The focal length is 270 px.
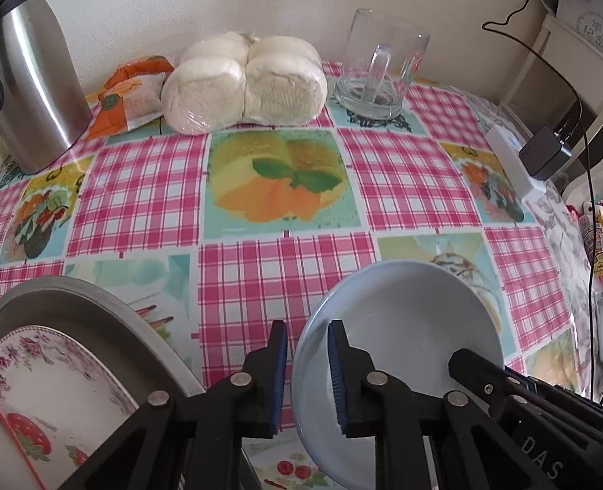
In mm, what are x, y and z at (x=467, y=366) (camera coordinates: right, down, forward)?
(91, 65, 115)

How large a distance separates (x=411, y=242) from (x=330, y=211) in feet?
0.222

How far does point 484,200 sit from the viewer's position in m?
0.231

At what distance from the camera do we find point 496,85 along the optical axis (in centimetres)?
39.4

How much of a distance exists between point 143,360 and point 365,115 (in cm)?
29.8

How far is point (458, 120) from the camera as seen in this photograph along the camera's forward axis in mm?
307

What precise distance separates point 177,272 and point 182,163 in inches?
3.82

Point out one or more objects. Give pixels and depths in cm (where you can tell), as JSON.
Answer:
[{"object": "steel kettle", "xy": [31, 87]}, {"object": "pale blue bowl", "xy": [405, 322], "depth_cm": 13.9}, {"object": "strawberry-print bowl", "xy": [5, 448]}, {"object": "orange packet", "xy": [131, 96], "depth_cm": 19.7}, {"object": "glass mug", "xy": [379, 69]}, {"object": "steel dish", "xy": [66, 296]}]

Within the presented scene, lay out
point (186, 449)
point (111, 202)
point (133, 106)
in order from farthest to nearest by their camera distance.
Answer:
1. point (133, 106)
2. point (111, 202)
3. point (186, 449)

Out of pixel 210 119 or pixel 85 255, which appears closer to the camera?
pixel 85 255

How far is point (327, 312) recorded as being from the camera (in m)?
0.124

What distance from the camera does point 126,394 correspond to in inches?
3.13

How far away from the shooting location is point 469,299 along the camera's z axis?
12.4 centimetres

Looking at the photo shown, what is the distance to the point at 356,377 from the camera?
7.8 centimetres

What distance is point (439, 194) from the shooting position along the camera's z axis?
222 millimetres

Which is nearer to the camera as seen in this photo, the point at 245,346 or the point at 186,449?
the point at 186,449

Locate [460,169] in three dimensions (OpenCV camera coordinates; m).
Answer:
(0.173, -0.085, 0.248)

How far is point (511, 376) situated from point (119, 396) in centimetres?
18.5
